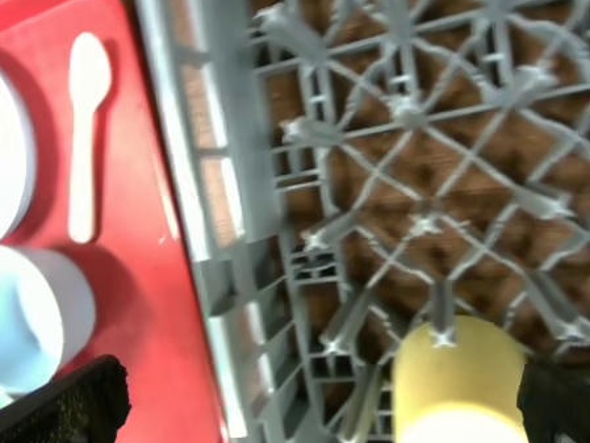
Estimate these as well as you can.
**What's the difference between how far pixel (16, 76) is and how far pixel (363, 366) is from the camera? (Unit: mm) Number only.**
83

**Is the separation between pixel (46, 143) and the camera under 260 mm?**
no

**please estimate depth for the grey dishwasher rack at (431, 183)
(Unit: mm) Number only.**
265

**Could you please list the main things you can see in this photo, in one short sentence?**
There is a grey rack, a yellow cup-like object, a white spoon, a white cup, part of a white round object, a red surface and two dark gripper fingertips.

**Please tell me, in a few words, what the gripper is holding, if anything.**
It doesn't appear to hold anything.

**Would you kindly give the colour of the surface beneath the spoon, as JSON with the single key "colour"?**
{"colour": "red"}

